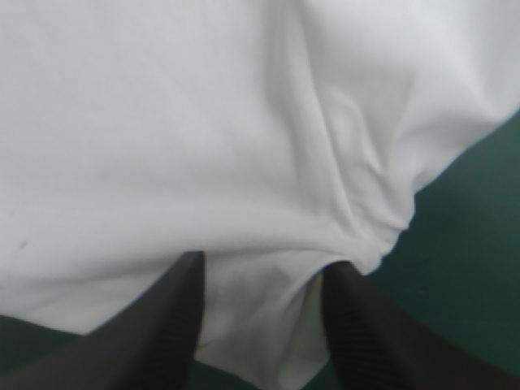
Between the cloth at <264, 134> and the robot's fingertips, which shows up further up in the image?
The cloth at <264, 134>

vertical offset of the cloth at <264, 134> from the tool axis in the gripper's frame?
Up by 3.9 cm

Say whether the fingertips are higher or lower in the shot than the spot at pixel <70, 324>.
Higher

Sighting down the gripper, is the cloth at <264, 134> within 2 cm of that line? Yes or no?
No

